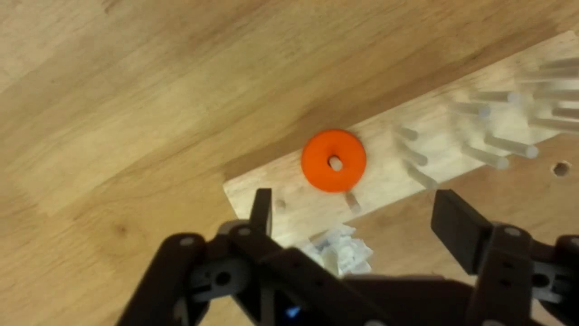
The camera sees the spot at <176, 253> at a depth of 10.3 cm.
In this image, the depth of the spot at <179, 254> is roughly 10.2 cm.
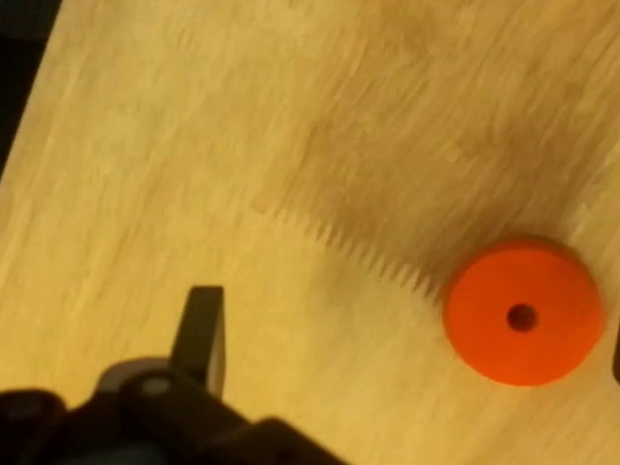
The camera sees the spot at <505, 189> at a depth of 18.3 cm.
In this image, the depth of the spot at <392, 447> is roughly 20.5 cm.
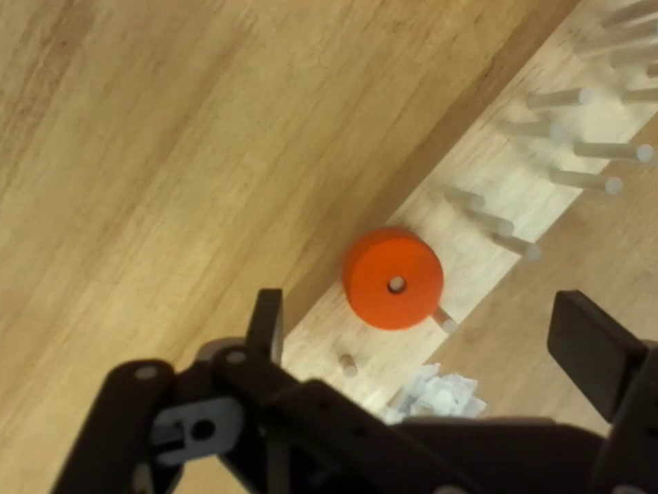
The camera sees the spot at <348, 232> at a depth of 21.2 cm.
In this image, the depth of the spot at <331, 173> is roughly 20.6 cm.
